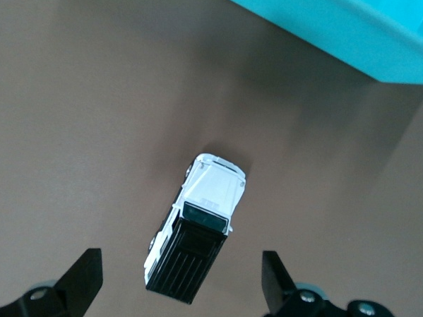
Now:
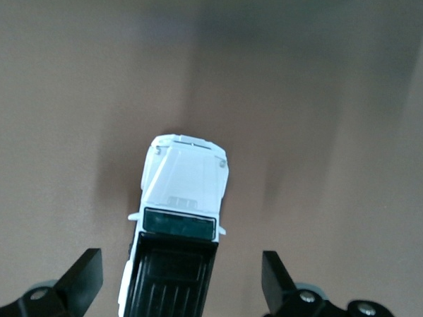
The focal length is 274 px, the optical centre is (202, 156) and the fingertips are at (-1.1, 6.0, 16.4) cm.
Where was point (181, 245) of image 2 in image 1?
[204, 232]
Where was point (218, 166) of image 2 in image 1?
[239, 185]
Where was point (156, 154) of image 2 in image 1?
[200, 168]
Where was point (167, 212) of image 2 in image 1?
[198, 207]
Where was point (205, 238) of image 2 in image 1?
[219, 231]
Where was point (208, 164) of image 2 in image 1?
[232, 182]
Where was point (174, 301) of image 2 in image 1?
[190, 266]
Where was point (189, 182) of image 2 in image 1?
[217, 191]
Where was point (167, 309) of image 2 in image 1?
[184, 269]
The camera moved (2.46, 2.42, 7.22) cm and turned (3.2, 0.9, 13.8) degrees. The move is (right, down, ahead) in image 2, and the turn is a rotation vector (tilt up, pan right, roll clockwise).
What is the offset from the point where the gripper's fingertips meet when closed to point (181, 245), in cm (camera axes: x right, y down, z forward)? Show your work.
Match in image 1: (204, 232)
Lens distortion: small
Corrected for the turn = (204, 232) rotated by (-3.2, -0.9, -13.8) degrees = (220, 246)
Shift in x = 220 - 181 = 39 px
Pixels from centre = 220 - 202 = 18 px
Depth = (focal length · move right - pixels from centre · move ahead) / shift = (274 · 2.46 - 18 · 7.22) / 39 = (674.04 - 129.96) / 39 = 544.08 / 39 = 14.0 cm
Right of the camera = (x - centre x) · depth / focal length = (181 - 202) · 14.0 / 274 = -1.1 cm
Down from the camera = (y - centre y) · depth / focal length = (245 - 156) · 14.0 / 274 = 4.5 cm
Offset = (right, down, depth) - fingertips = (-1.1, 4.5, 14.0) - (-1.1, 6.0, 16.4) = (0.0, -1.5, -2.4) cm
If I closed now, would that point be between the fingertips? maybe
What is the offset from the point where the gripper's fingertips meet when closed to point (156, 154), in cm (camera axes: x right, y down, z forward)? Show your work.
Match in image 1: (200, 168)
Lens distortion: small
Corrected for the turn = (200, 168) rotated by (-3.2, -0.9, -13.8) degrees = (200, 184)
Shift in x = 200 - 156 = 44 px
Pixels from centre = 200 - 202 = -2 px
Depth = (focal length · move right - pixels from centre · move ahead) / shift = (274 · 2.46 - (-2) · 7.22) / 44 = (674.04 - (-14.44)) / 44 = 688.48 / 44 = 15.6 cm
Right of the camera = (x - centre x) · depth / focal length = (156 - 202) · 15.6 / 274 = -2.6 cm
Down from the camera = (y - centre y) · depth / focal length = (154 - 156) · 15.6 / 274 = -0.1 cm
Offset = (right, down, depth) - fingertips = (-2.6, -0.1, 15.6) - (-1.1, 6.0, 16.4) = (-1.5, -6.1, -0.8) cm
If I closed now, would that point be between the fingertips? no
